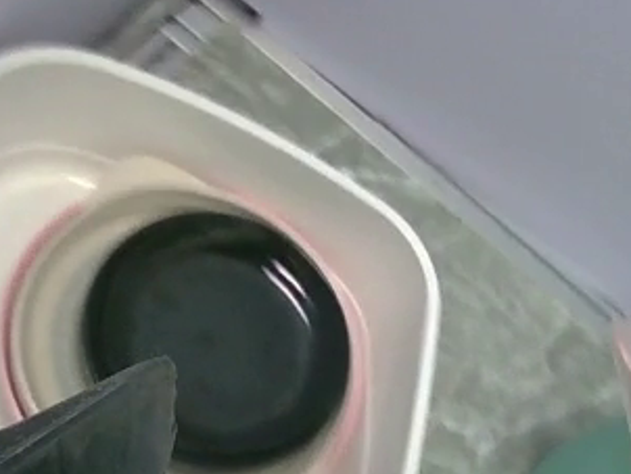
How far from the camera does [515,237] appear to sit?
2.150ft

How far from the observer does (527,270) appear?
2.100ft

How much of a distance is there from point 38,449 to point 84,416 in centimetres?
1.4

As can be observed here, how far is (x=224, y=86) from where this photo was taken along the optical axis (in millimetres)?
590

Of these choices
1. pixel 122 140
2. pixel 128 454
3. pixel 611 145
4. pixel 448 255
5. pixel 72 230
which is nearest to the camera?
pixel 128 454

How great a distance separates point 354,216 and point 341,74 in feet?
0.599

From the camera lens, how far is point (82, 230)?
18.04 inches

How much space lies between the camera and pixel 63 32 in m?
0.522

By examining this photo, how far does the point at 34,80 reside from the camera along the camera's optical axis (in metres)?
0.446

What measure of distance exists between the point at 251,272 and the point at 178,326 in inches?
2.15

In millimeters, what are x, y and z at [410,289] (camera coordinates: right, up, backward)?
(58, -32, -494)

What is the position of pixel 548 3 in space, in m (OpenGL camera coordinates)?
(0.150, 0.151, -0.519)

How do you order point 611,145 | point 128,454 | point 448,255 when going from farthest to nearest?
1. point 448,255
2. point 611,145
3. point 128,454

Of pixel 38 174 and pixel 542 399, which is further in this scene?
pixel 542 399

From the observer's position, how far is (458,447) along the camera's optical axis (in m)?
0.537

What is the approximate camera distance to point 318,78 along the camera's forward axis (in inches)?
25.18

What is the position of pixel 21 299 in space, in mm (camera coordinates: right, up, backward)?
(-142, -32, -425)

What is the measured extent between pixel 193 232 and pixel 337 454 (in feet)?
0.488

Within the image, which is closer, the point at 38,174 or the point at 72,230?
the point at 72,230

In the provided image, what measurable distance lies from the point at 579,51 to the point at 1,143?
35.3cm

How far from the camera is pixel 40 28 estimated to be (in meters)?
0.487

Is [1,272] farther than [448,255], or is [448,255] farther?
[448,255]

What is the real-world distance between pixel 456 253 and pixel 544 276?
0.087 meters
